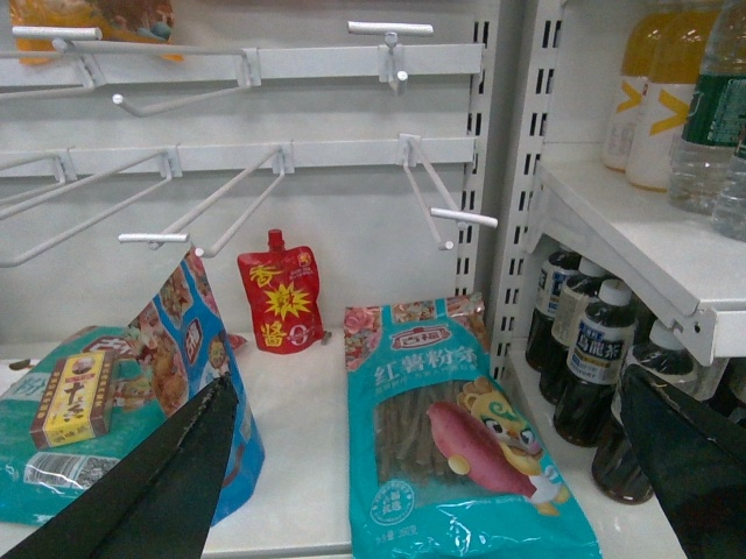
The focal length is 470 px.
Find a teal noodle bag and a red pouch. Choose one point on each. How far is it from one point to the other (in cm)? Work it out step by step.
Teal noodle bag: at (455, 478), depth ≈ 41.7 cm
Red pouch: at (281, 276), depth ≈ 60.4 cm
Offset in the image plane ≈ 26.9 cm
Depth offset = 60.4 - 41.7 = 18.7 cm
Total distance = sqrt(offset in the image plane^2 + depth offset^2) = sqrt(26.9^2 + 18.7^2) = 32.8 cm
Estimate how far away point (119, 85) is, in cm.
51.4
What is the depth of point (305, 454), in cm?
49.6
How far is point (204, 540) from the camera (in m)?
0.09
